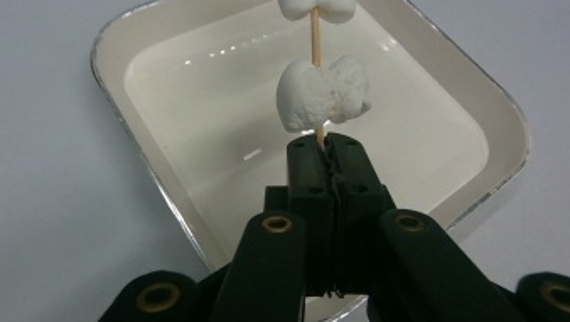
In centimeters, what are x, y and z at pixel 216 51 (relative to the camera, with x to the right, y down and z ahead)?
(-3.3, -5.3, 17.5)

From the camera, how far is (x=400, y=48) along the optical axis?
19.2 centimetres

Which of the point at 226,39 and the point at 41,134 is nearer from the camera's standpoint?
the point at 41,134

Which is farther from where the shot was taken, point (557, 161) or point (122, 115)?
point (557, 161)

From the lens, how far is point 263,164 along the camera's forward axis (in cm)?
15.2

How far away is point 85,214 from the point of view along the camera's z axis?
0.135 m

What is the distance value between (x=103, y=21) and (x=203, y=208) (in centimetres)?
11.1

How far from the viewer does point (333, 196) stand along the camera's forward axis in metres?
0.083

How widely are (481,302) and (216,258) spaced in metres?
0.091

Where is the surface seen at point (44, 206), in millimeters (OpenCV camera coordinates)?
(-89, 17, 134)

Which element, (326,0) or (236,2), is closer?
(326,0)

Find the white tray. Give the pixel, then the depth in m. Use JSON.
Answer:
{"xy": [139, 37], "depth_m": 0.162}

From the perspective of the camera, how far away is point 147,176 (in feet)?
0.475

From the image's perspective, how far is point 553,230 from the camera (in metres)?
0.160

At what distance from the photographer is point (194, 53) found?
0.565ft

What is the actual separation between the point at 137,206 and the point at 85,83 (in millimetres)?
64

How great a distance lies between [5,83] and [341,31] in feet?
0.520

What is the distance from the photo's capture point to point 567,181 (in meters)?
0.173
